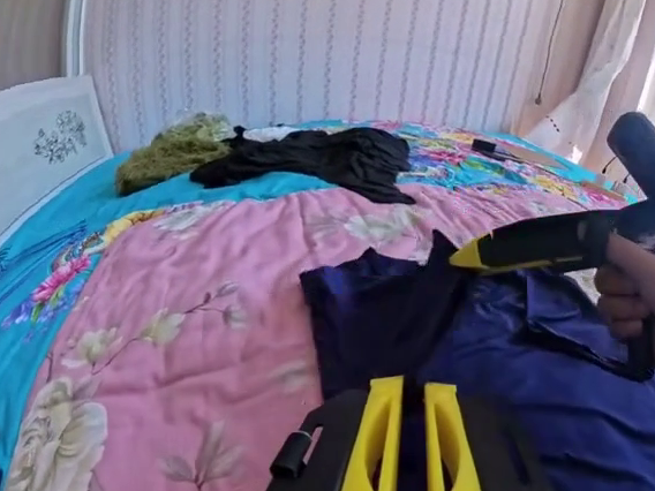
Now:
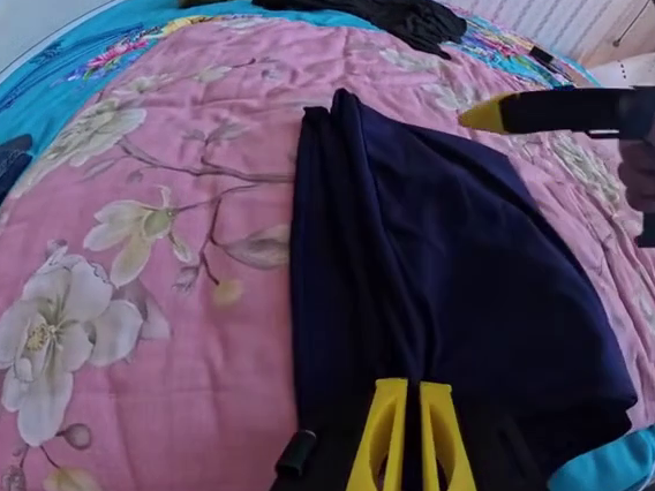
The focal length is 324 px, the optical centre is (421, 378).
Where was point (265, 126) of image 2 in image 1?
[261, 435]
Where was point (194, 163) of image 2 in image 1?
out of view
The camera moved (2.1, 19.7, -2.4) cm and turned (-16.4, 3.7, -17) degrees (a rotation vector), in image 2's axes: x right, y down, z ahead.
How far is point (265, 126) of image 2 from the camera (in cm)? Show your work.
Match in image 1: (261, 435)
Lens distortion: too large to triangulate
Depth ≈ 25.0 cm
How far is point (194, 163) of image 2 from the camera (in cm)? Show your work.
Match in image 1: out of view, so can't triangulate
Depth ≈ 20.5 cm
